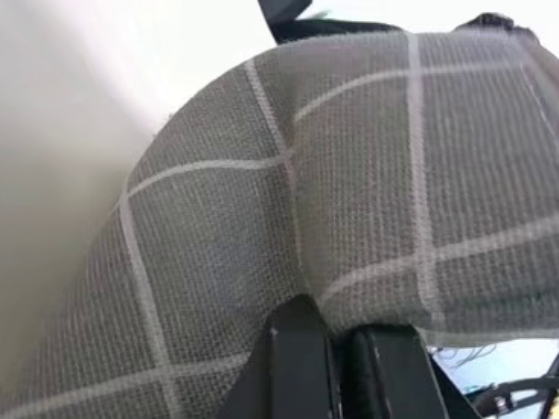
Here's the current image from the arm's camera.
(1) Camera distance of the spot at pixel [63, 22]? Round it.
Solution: Around 21 cm.
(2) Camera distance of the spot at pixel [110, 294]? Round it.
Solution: Around 10 cm.
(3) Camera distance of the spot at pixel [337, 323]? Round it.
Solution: Around 8 cm.
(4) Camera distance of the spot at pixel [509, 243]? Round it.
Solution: Around 9 cm.
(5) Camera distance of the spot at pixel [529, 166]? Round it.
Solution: Around 9 cm.
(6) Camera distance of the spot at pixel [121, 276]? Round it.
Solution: Around 10 cm.
